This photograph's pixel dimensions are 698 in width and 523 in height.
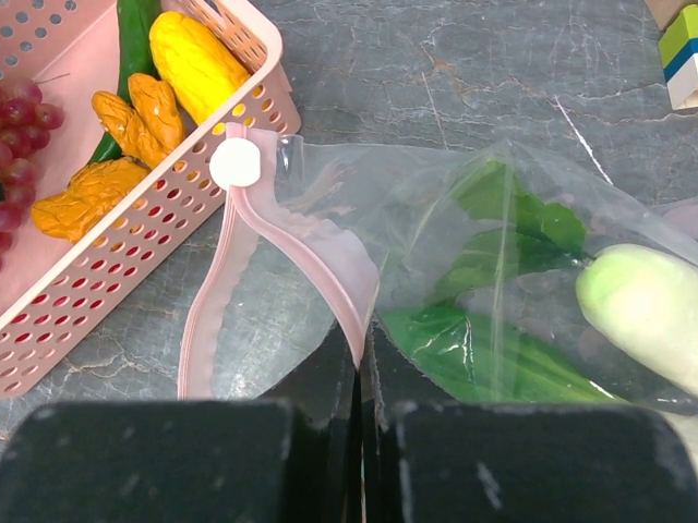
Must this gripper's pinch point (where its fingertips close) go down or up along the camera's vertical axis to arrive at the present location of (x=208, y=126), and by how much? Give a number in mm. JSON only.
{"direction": "up", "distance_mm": 87}

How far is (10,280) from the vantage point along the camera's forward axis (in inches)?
13.34

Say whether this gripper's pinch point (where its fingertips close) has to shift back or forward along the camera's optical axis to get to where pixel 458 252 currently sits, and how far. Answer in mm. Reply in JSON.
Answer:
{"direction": "forward", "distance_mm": 143}

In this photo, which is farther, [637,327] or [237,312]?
[237,312]

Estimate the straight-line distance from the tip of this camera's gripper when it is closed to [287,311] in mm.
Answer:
164

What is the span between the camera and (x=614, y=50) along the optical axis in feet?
0.99

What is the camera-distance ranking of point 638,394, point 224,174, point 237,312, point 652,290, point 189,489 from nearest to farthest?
point 189,489 → point 224,174 → point 652,290 → point 638,394 → point 237,312

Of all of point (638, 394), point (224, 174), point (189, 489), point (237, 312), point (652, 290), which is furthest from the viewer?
point (237, 312)

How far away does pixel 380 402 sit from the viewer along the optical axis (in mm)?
77

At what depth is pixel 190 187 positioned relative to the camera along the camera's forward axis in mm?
277

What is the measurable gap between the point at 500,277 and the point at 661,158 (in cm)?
12.6

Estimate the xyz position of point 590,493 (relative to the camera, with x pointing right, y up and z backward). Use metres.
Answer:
(0.015, -0.015, -0.029)

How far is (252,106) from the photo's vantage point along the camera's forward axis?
0.26m

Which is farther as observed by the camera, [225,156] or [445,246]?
[445,246]

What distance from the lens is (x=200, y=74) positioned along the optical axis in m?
0.29

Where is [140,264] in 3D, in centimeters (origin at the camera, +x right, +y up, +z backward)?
(-13.2, -0.2, -30.1)

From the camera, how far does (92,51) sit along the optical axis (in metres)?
0.36

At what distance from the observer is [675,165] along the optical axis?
28.3cm

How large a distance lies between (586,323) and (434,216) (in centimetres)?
11.1

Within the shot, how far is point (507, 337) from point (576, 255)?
0.07 m

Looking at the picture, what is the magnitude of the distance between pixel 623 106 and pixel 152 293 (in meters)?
0.33

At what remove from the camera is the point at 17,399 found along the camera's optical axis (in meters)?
0.33

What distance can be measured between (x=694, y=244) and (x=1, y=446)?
0.46 metres

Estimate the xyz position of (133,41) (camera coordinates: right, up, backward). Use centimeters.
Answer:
(-14.8, 15.2, -32.8)

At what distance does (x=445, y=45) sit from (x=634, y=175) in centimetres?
15.1

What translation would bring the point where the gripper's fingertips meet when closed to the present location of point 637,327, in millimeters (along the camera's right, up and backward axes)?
(146, -17, -87)
